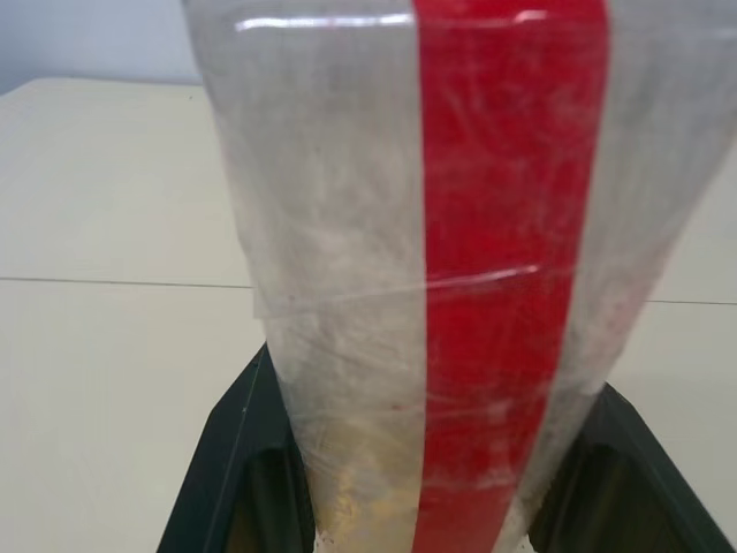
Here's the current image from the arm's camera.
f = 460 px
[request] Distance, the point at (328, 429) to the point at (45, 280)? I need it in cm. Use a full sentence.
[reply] Measured in 3D, the distance from the point at (328, 429) to the point at (45, 280) is 22.5 cm.
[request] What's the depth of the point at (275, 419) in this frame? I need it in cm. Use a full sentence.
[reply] The distance between the lens and the point at (275, 419) is 6.3 cm.
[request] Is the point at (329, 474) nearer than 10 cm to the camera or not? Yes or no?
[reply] yes
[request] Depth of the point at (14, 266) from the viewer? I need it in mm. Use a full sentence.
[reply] Measured from the camera, the point at (14, 266) is 229 mm away.
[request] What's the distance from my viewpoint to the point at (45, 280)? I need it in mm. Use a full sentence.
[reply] In camera coordinates, the point at (45, 280) has a depth of 222 mm.
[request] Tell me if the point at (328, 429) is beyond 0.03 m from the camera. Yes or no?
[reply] yes
